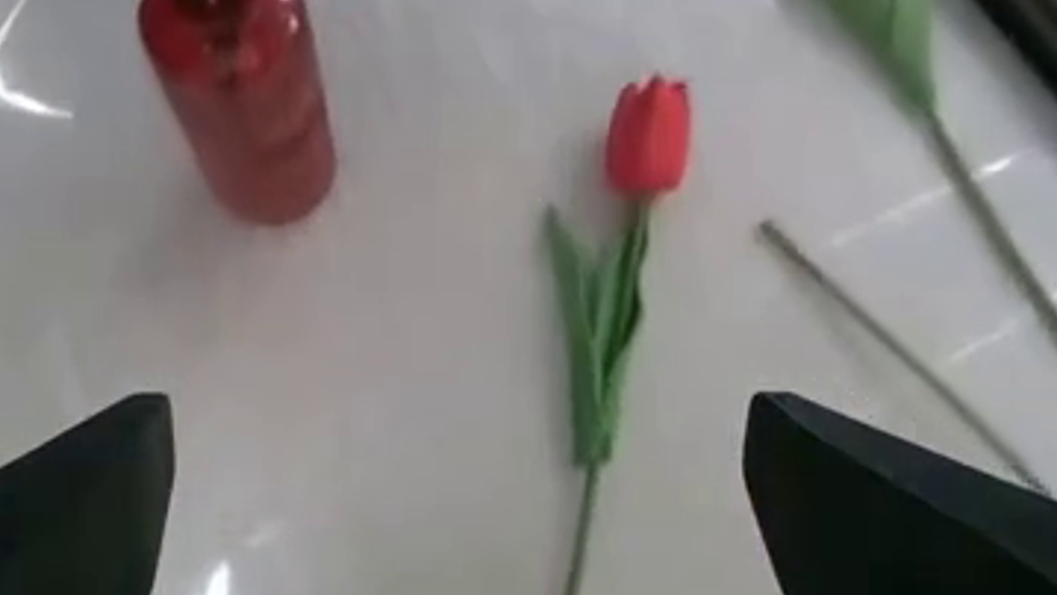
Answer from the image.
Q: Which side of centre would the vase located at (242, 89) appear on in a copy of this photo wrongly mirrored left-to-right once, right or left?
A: right
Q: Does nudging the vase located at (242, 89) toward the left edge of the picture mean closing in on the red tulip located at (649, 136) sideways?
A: no
